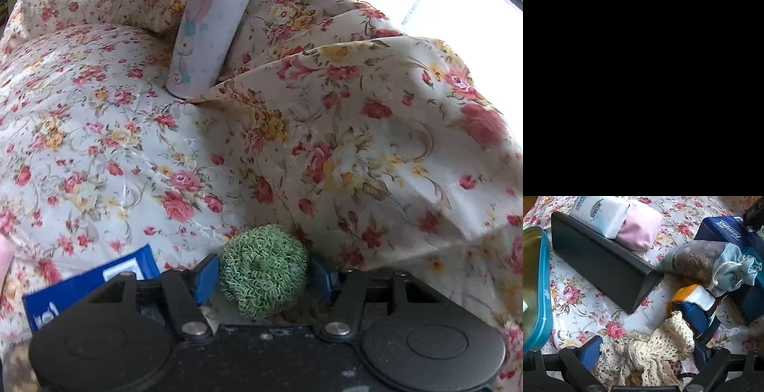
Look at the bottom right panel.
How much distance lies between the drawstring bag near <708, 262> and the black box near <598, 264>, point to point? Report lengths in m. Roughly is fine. Roughly 0.12 m in a straight line.
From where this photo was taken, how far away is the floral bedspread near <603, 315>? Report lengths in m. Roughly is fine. About 0.20 m.
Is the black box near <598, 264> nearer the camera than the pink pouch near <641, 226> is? Yes.
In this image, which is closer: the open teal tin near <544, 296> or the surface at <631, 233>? The open teal tin near <544, 296> is nearer.
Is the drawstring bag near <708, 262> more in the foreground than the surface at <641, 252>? Yes.
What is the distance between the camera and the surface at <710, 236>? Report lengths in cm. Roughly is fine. It's roughly 22 cm from the lens.
